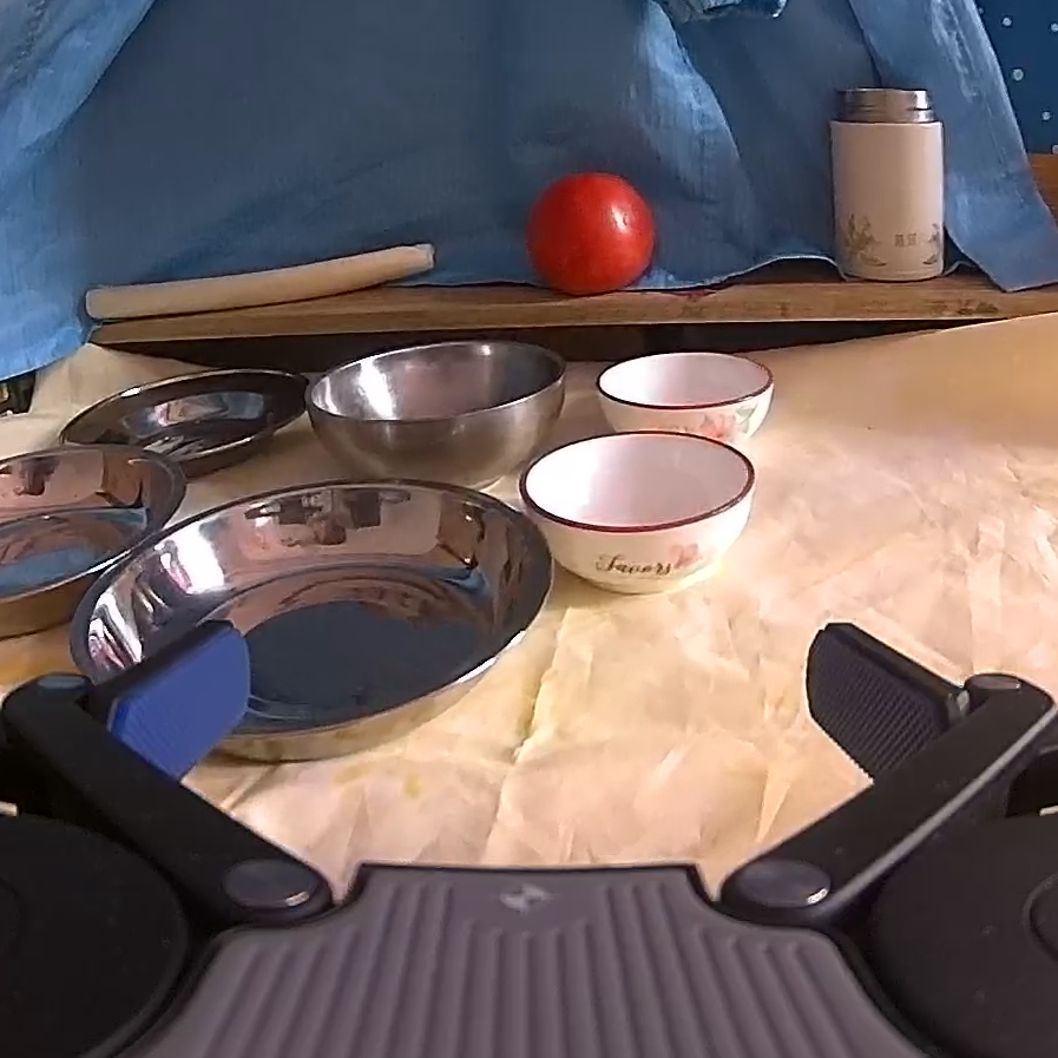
Query: Of the red tomato seen at 591,234 or the pale roll, which would a left-moving sweep hit last?
Result: the pale roll
Query: If a person has spotted the white flask, is looking leftward in the picture the right advice for finding the red tomato seen at 591,234?
Result: yes
Query: Which side border of the image, left or right, has less space between it and the pale roll?
Result: left
